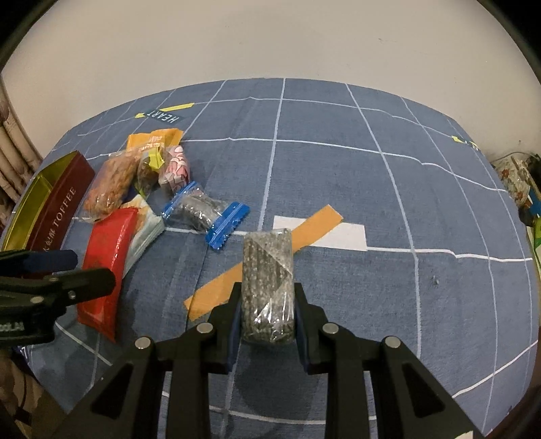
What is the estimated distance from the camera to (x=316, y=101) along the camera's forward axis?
274mm

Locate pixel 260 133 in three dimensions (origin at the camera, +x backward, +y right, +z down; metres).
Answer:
(-0.226, -0.007, -0.118)

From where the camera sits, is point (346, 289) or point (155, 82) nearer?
point (346, 289)

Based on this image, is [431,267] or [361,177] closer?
[431,267]

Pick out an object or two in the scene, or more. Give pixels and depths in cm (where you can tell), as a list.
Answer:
- curtain [14,155]
- orange tape strip [220,290]: 13.4 cm
- grey speckled snack bar [267,283]: 10.1 cm

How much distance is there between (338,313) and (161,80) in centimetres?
55.9

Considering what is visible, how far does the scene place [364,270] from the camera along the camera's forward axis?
0.135m

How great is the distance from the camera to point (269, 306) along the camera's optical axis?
0.313 ft

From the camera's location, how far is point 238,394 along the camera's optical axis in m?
0.098

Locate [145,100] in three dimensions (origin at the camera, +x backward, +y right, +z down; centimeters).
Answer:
(-35.7, -28.7, -31.6)

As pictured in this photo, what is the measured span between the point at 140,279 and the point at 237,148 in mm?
164

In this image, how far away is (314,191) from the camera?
175 millimetres

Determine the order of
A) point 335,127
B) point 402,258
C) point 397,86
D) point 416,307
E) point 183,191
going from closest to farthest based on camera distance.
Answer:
point 416,307
point 402,258
point 183,191
point 335,127
point 397,86

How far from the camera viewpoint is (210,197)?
0.177m

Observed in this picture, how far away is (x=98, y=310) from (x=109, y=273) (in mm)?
35

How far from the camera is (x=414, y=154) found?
0.664 ft

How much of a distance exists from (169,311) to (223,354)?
0.080 metres

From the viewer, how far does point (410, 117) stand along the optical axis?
0.259 meters
